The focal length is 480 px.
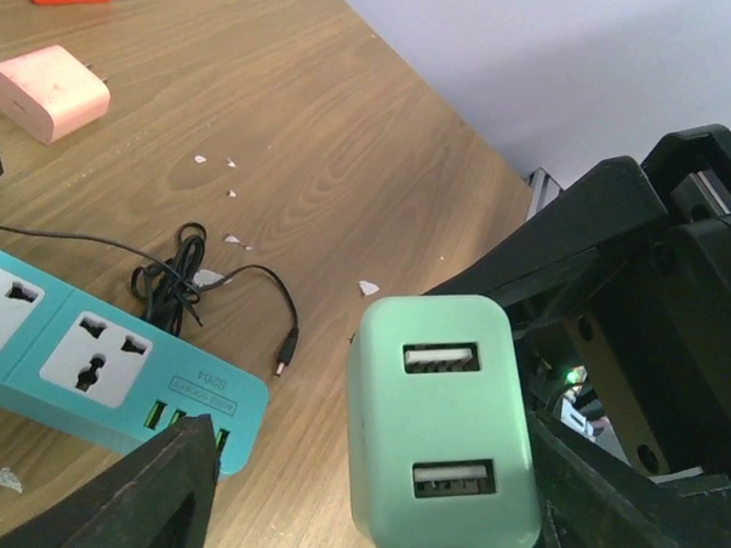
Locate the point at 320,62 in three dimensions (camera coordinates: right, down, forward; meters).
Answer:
(-0.044, -0.209, 0.467)

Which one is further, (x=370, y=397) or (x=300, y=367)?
(x=300, y=367)

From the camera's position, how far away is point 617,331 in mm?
138

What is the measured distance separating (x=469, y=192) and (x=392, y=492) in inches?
18.80

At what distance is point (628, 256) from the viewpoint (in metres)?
0.12

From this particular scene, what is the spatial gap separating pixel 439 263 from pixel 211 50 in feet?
0.85

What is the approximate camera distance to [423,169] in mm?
484

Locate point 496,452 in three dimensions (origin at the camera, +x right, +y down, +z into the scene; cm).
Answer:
(2.0, 2.7, 7.3)

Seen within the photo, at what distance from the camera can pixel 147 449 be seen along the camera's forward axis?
7.6 cm

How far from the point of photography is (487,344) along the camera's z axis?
7.8cm

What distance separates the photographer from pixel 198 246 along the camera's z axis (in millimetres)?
272

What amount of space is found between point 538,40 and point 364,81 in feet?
0.71

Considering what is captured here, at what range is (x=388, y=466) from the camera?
0.07m

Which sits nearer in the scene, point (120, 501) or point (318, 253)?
point (120, 501)

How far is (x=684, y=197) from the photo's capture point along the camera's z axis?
0.12 metres

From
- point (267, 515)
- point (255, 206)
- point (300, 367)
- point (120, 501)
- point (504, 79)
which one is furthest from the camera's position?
point (504, 79)

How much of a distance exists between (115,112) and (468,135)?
0.41 meters

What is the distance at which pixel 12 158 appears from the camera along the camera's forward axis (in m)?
0.25

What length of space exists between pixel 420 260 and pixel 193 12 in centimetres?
28.0

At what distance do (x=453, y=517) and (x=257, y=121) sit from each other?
35.5cm

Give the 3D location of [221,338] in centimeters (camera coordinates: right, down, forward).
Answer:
(-8.2, 3.7, 27.1)

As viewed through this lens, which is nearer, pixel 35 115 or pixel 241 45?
pixel 35 115

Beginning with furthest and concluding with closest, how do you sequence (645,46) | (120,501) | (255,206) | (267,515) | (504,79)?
(504,79), (645,46), (255,206), (267,515), (120,501)
